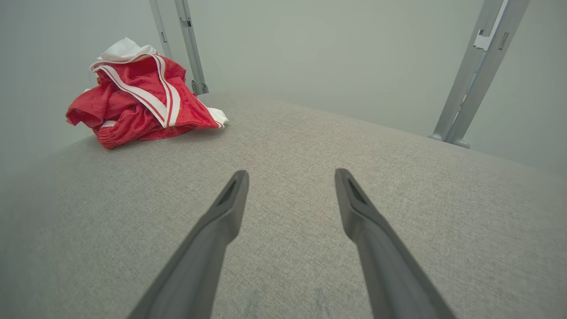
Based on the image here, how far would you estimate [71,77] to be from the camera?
65.9 cm

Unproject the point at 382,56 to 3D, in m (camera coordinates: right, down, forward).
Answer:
(0.269, -0.278, 0.587)

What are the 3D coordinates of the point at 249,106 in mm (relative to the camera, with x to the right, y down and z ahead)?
(-71, -110, 463)

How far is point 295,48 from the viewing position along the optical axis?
0.71 metres

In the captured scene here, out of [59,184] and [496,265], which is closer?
[496,265]

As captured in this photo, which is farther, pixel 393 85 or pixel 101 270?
pixel 393 85

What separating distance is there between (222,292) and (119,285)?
0.09 metres

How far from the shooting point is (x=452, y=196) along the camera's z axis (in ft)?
0.76

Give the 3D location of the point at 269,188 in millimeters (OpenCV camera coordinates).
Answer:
(-16, 35, 249)

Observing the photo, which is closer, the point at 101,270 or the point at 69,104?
the point at 101,270

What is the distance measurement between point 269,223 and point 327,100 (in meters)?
0.61

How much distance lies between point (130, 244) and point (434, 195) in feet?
1.03

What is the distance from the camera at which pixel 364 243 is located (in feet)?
0.24

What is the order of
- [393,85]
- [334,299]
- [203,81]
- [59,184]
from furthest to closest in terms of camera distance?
[203,81] > [393,85] > [59,184] > [334,299]

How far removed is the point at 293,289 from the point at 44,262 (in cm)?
24.9

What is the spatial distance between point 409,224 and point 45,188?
1.470ft

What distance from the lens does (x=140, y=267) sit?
0.19 meters

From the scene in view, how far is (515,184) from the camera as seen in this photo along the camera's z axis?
0.821 ft

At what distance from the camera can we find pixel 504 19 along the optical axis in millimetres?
426

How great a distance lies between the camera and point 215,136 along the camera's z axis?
35.2 centimetres

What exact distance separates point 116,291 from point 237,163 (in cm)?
17.4

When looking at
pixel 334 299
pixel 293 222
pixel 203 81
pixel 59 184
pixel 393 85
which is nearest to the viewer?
pixel 334 299

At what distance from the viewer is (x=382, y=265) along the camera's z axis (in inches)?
2.56
